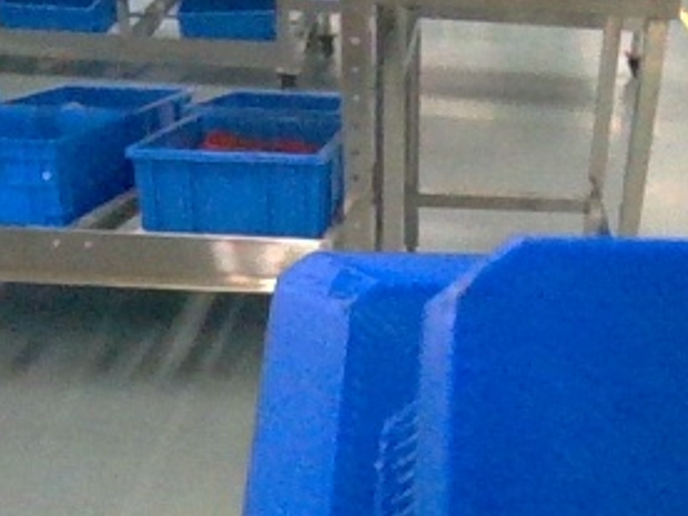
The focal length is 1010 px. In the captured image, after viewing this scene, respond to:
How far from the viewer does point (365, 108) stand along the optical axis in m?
1.861

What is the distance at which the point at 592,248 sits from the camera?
6.4cm

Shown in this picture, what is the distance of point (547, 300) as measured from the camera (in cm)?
6.2

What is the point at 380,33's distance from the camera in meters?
1.902

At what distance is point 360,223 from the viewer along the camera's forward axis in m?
1.953

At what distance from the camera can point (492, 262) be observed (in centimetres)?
6.4

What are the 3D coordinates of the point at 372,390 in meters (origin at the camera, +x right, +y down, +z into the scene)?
(0.002, 0.009, 0.067)

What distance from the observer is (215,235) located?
1865mm

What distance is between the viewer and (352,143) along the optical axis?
189.0 cm

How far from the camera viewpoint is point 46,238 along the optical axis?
1.905m

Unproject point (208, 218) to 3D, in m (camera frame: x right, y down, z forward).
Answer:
(-0.238, -0.066, 1.886)

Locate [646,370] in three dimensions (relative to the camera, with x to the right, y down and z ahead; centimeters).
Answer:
(1.9, 0.7, 6.1)
